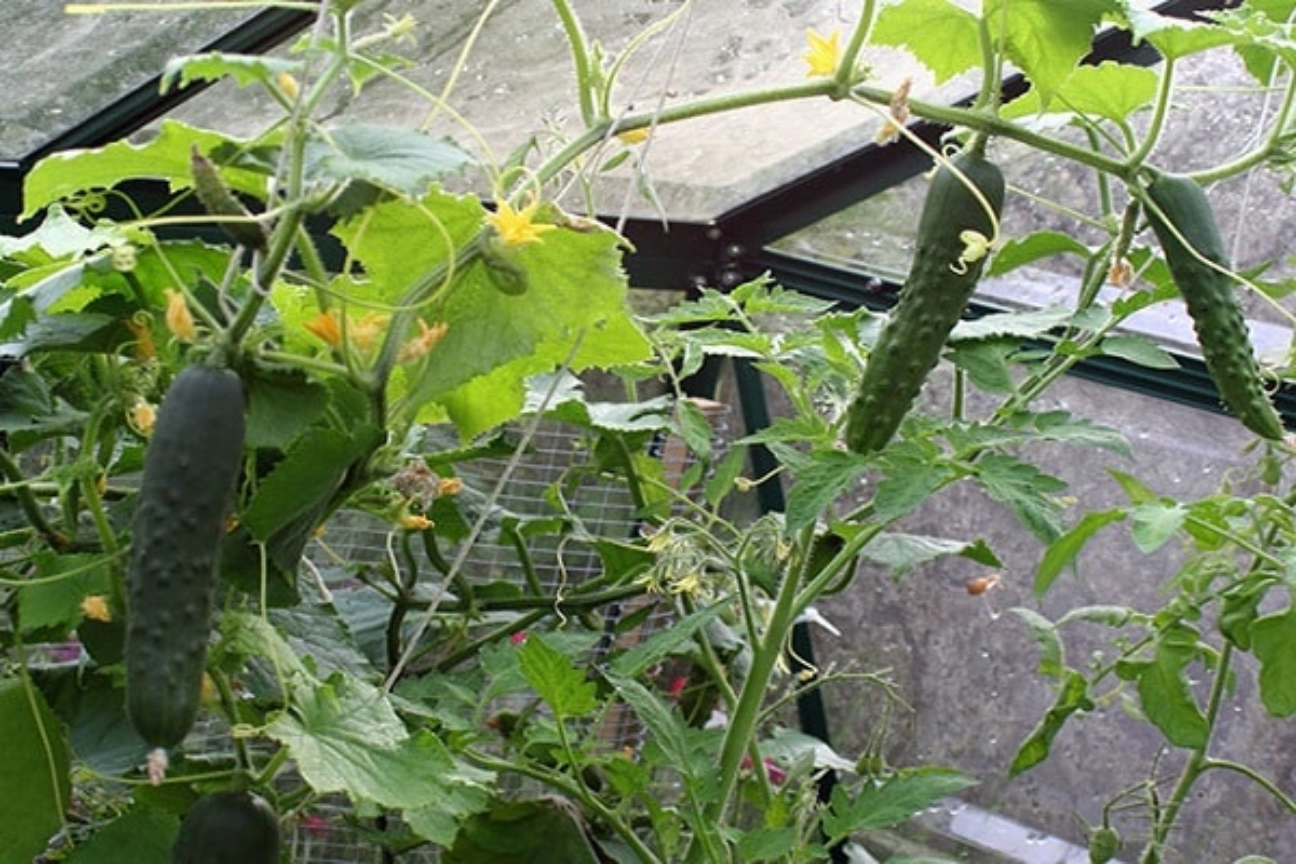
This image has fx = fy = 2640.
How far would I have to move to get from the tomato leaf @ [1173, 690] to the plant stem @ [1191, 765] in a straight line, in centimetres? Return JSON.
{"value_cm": 13.2}
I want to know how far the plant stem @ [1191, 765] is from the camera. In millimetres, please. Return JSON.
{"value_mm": 1666}
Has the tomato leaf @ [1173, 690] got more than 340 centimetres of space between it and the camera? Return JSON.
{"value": false}
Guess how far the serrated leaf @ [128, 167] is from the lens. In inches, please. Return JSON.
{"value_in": 44.7}
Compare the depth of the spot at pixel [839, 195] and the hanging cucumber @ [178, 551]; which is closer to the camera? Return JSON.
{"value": "hanging cucumber @ [178, 551]"}
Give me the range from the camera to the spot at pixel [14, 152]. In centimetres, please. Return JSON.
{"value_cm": 216.4}
